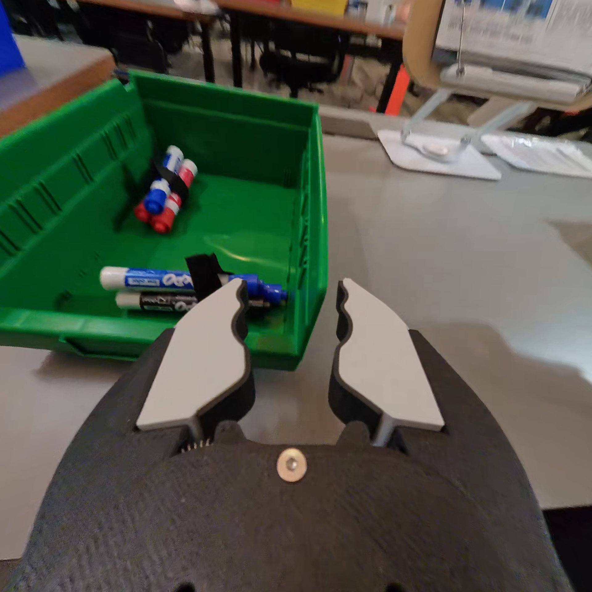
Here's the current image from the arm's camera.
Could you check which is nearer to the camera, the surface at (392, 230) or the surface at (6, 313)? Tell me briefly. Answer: The surface at (6, 313), I think.
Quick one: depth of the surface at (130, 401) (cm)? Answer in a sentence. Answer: It's about 6.6 cm away.
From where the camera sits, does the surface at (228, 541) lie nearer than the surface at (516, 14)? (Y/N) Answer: Y
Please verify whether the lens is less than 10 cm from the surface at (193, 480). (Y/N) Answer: Y
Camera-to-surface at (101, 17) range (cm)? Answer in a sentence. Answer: It's roughly 121.9 cm from the lens.
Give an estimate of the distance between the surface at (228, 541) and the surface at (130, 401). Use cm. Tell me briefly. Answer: Roughly 4.3 cm.
